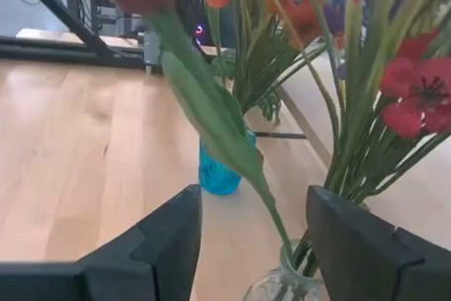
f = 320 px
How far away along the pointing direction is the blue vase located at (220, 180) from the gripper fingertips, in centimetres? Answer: approx. 26.9cm
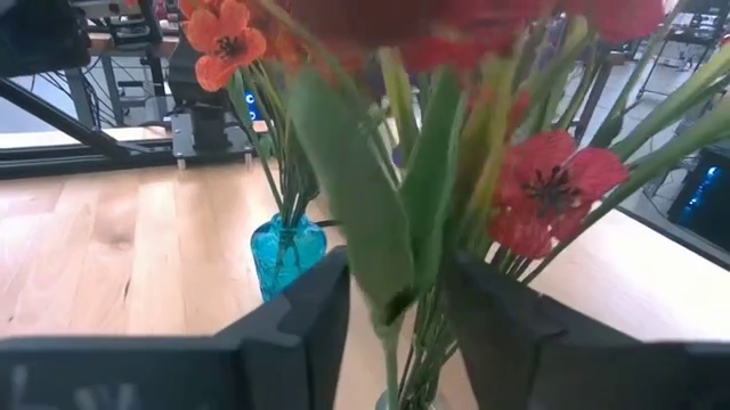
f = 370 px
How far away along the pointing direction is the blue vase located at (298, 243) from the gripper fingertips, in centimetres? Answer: approx. 20.3cm
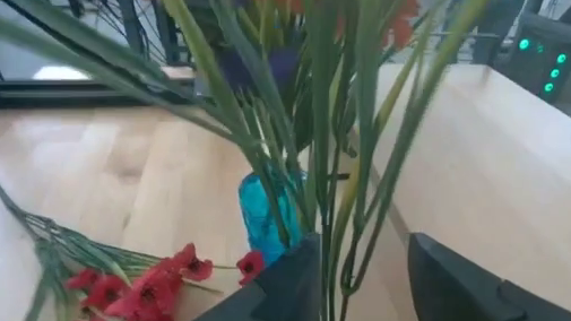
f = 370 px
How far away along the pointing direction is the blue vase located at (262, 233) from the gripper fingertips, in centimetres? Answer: approx. 19.1cm
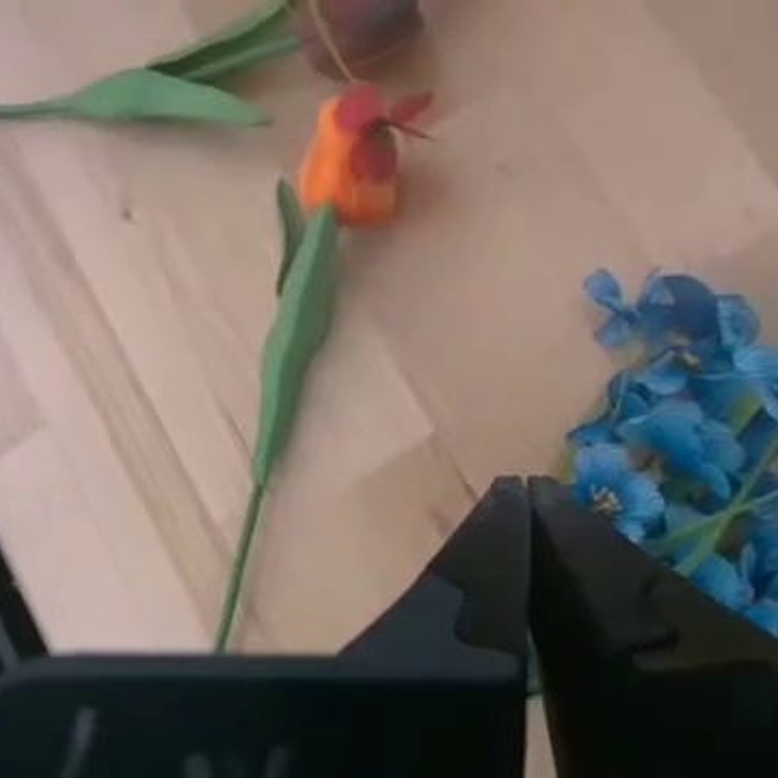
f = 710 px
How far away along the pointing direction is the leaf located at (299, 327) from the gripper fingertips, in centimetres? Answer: approx. 14.1cm
